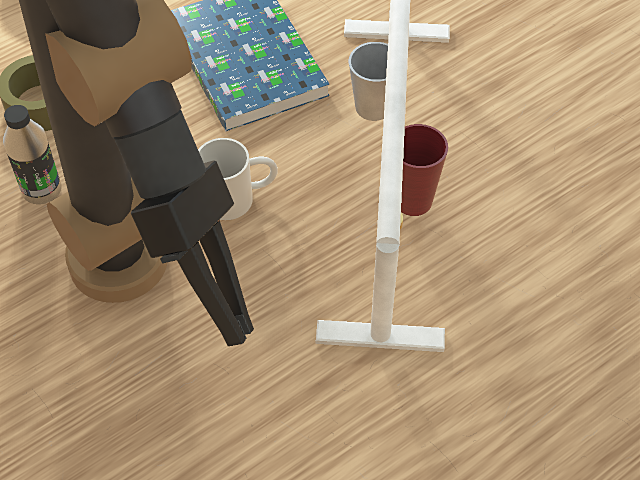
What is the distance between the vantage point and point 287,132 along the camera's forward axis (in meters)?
1.587

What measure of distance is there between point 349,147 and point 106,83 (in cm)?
59.9

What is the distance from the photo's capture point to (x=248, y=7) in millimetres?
1698

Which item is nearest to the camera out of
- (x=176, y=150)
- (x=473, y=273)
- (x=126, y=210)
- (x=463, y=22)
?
(x=176, y=150)

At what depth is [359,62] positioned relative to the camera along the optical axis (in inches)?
57.69

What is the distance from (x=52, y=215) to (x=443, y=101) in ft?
1.956

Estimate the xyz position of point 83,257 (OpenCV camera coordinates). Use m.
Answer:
(-0.288, 0.021, 1.349)

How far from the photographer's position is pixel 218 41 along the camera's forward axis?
1.656m

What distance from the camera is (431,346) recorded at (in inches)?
54.00

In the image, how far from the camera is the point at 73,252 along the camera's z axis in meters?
1.384

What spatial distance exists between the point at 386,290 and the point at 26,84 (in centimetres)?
68.0

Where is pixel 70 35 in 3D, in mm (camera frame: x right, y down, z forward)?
(-228, -187, 1014)

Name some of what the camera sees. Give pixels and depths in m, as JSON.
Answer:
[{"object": "cup", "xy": [365, 89], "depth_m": 1.433}]

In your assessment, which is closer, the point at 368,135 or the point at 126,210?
the point at 126,210

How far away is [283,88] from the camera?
160.1 cm

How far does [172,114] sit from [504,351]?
550 millimetres

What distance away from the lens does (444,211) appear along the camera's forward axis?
150.5 cm

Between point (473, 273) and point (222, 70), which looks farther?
point (222, 70)
